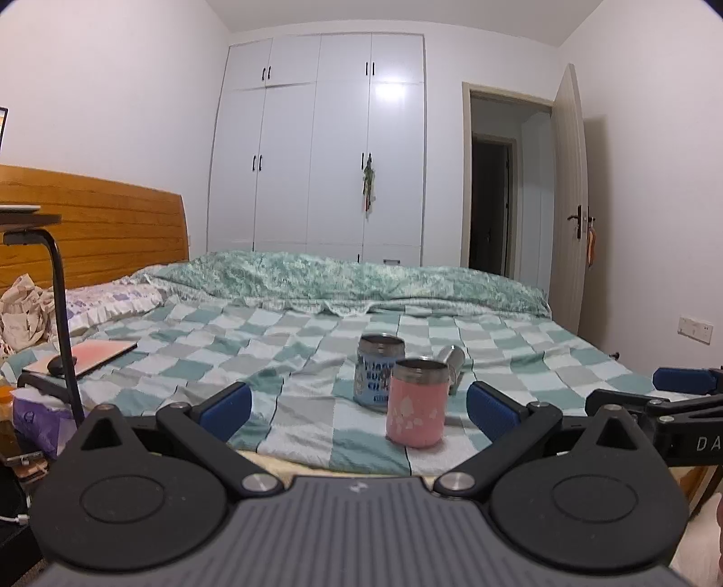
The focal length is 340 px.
Operator: i need the depth for the point at x=336, y=304
Robot: ~1.3 metres.
Operator: How far apart, point to point, are the point at x=145, y=77 and the point at x=153, y=160?
Robot: ~0.6 metres.
Operator: Measure how much further back the point at x=560, y=229 is relative to the point at x=78, y=283.
Robot: ~1.0 metres.
Operator: Let me check the distance from the point at x=78, y=283 to the point at x=336, y=304.
Robot: ~1.2 metres.
Operator: Please compare the point at x=425, y=258 and the point at x=145, y=77 and say which is nearer to the camera.
Robot: The point at x=145, y=77.
